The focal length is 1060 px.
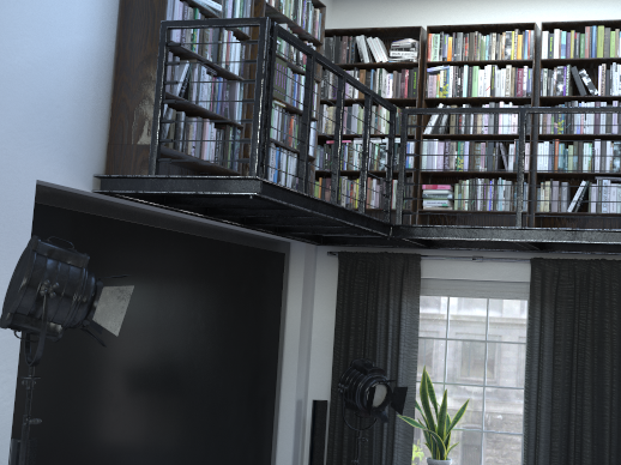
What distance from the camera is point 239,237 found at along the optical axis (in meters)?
7.58

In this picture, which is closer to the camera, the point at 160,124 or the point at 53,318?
the point at 53,318

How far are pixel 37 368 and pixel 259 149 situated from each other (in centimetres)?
157

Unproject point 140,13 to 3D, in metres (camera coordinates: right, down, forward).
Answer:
(-0.91, -1.19, 5.83)

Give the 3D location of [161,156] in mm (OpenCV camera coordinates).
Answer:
(-840, -434, 6126)

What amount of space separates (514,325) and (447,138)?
153 cm

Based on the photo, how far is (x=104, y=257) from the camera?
6061 millimetres

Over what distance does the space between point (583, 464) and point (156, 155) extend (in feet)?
12.9

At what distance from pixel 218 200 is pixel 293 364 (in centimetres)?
253

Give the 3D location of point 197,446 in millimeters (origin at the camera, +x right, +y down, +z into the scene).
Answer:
(-732, 1398, 7120)

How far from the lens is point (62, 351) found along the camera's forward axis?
226 inches

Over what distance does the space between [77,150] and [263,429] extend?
127 inches

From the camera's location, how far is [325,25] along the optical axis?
28.4ft

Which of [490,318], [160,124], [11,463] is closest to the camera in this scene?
[11,463]

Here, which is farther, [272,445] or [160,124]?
[272,445]

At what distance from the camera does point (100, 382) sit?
6.06 metres

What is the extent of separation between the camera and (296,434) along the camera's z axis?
835cm

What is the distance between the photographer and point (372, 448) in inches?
323

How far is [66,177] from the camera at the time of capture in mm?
5511

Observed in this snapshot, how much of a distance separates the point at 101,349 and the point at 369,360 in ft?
7.35

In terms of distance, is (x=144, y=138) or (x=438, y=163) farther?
(x=438, y=163)

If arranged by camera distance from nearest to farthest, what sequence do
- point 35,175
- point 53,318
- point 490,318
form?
point 53,318 < point 35,175 < point 490,318

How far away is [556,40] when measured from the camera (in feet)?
25.6
